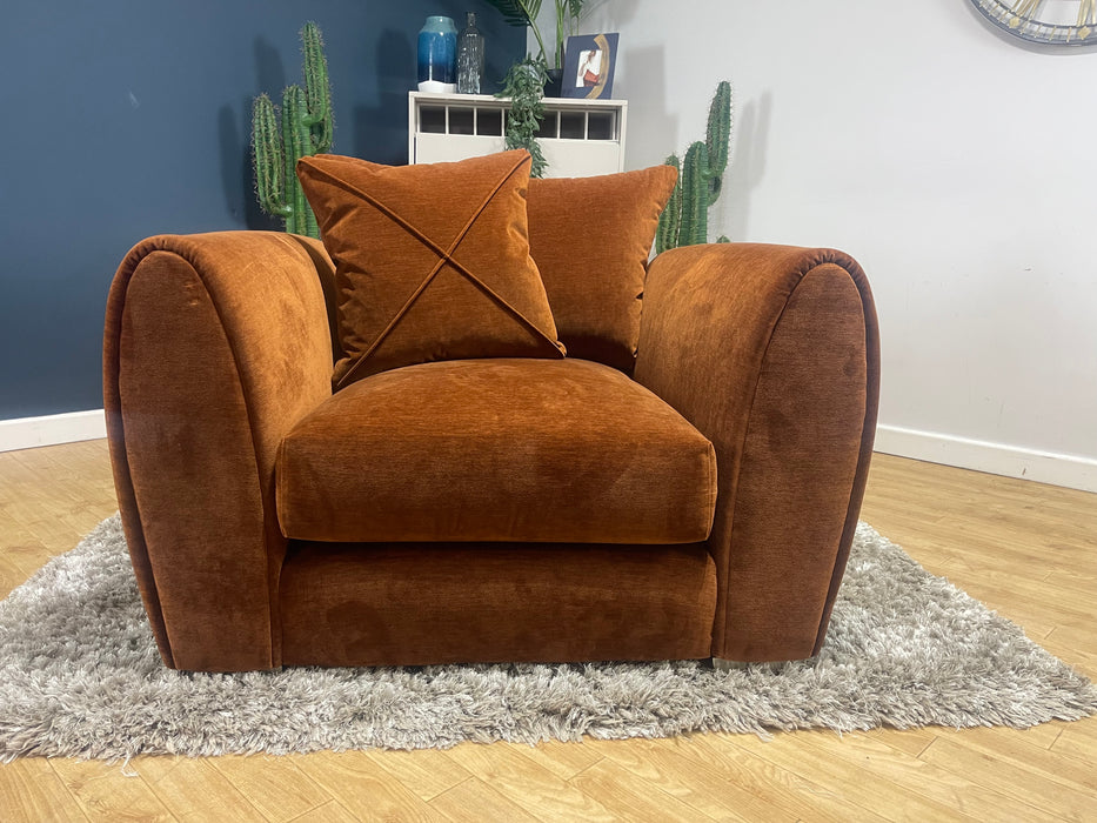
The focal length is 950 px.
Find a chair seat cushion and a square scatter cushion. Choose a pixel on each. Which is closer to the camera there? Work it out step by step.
Chair seat cushion: pixel (495, 460), depth ≈ 141.5 cm
Square scatter cushion: pixel (429, 261), depth ≈ 174.3 cm
Comparison: 141.5 < 174.3
Closer: chair seat cushion
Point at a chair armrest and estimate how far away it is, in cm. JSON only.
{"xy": [209, 429], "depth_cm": 138.5}
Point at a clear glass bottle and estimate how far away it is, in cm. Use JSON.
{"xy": [469, 58], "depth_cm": 341.8}
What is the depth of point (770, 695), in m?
1.500
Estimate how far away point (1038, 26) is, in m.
2.618
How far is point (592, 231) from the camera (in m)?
1.950
